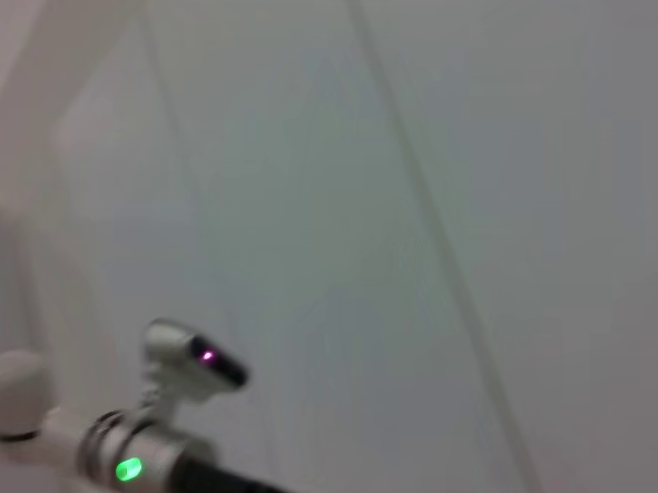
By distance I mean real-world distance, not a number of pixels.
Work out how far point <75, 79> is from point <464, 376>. I get 846 mm.
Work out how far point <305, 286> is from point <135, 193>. I get 392 mm.
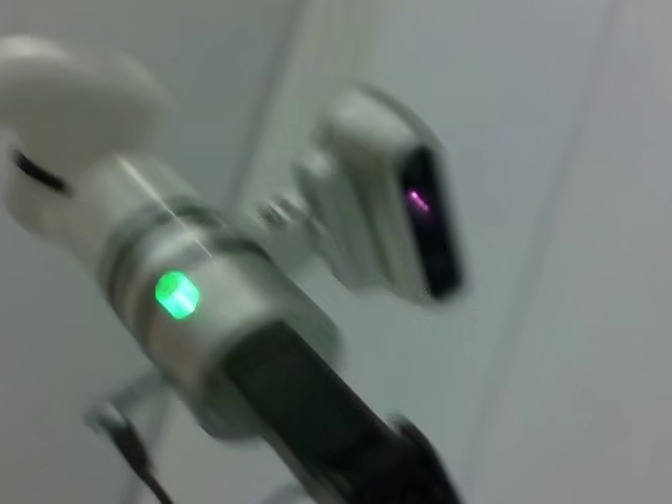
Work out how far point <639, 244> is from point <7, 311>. I get 918 mm.
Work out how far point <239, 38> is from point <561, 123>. I get 797 mm.
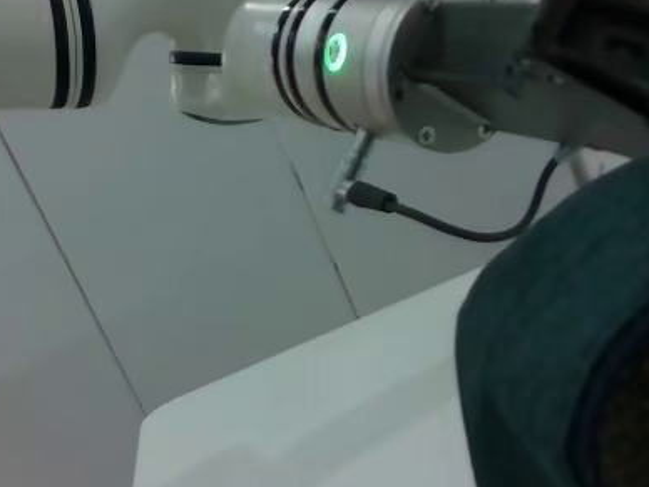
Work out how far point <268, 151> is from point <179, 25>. I get 863 mm.
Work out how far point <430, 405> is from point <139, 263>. I get 854 mm.
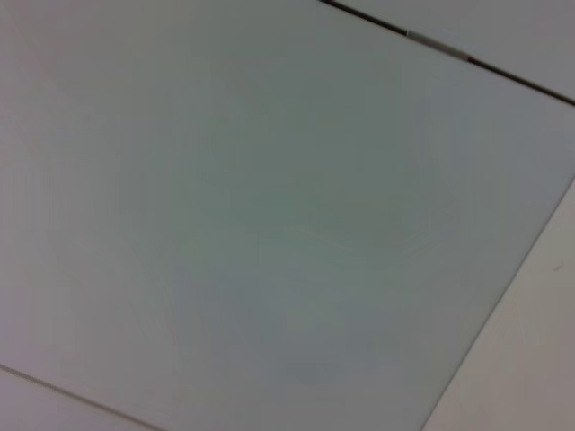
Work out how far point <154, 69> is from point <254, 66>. I get 69 mm.
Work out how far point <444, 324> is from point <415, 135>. I get 148 mm.
